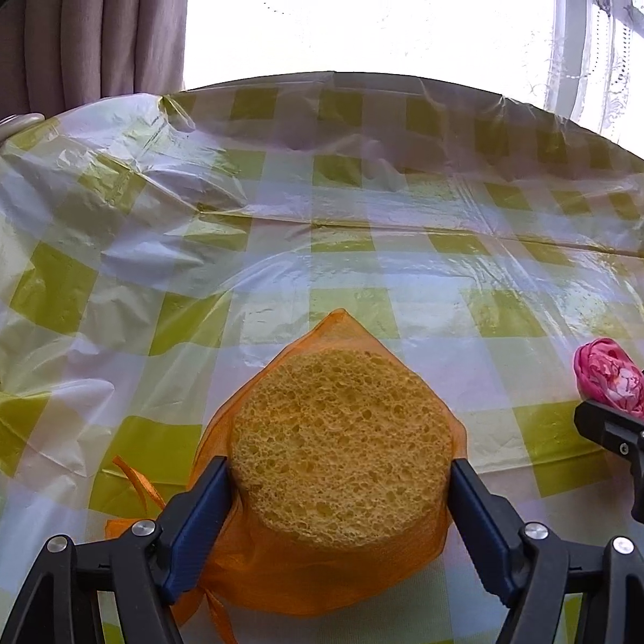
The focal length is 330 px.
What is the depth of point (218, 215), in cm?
27.3
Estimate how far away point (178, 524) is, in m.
0.072
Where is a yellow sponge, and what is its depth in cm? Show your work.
Pixel: (343, 440)
Endpoints: (232, 429), (448, 467)
Span in pixels = sqrt((448 - 232)^2 + (467 - 429)^2) = 219 px
Real span ≈ 7.5 cm
Depth = focal length * real span / span in pixels = 330 * 7.5 / 219 = 11.3 cm
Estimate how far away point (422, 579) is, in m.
0.117
